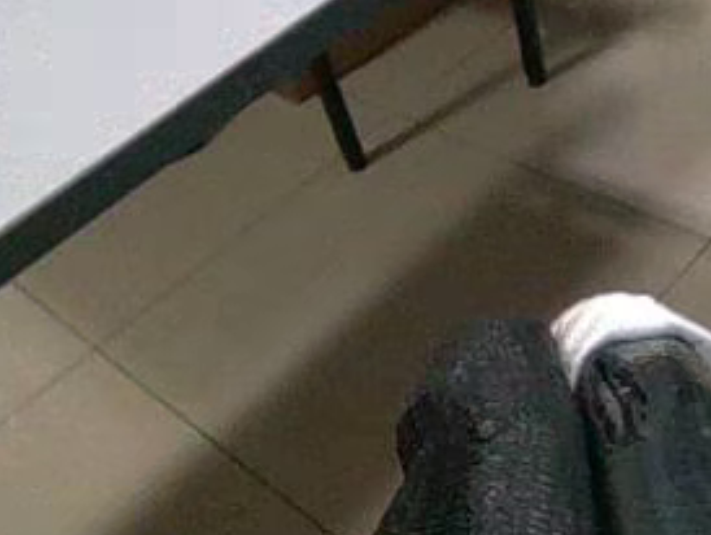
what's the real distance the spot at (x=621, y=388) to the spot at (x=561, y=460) ~1.1 cm
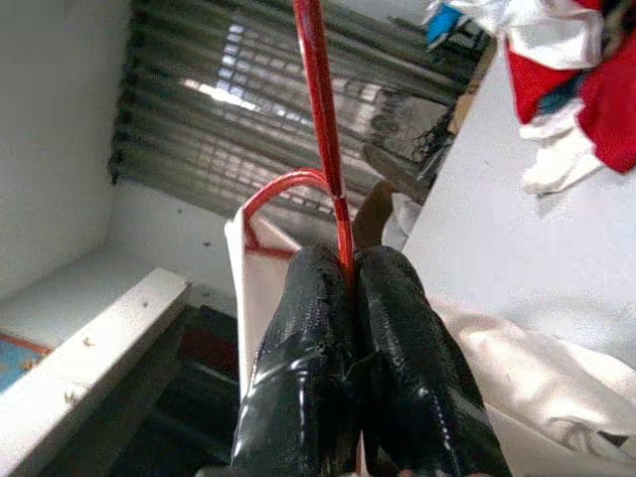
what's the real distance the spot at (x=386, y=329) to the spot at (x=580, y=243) ~31.9 cm
